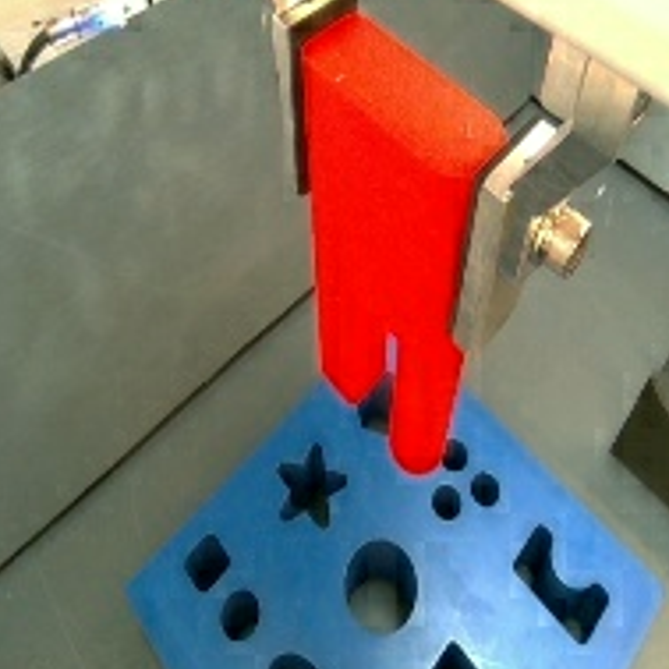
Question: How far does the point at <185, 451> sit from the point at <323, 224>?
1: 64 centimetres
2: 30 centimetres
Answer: 2

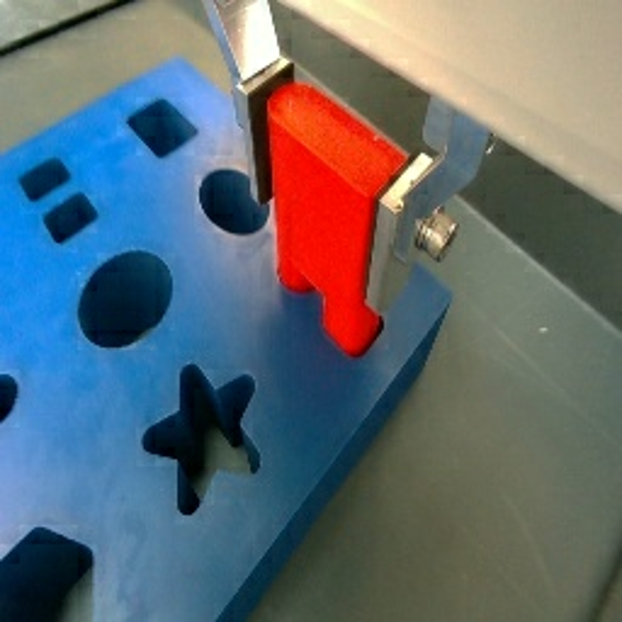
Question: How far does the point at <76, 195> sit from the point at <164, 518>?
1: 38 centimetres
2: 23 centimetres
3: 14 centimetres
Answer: 3

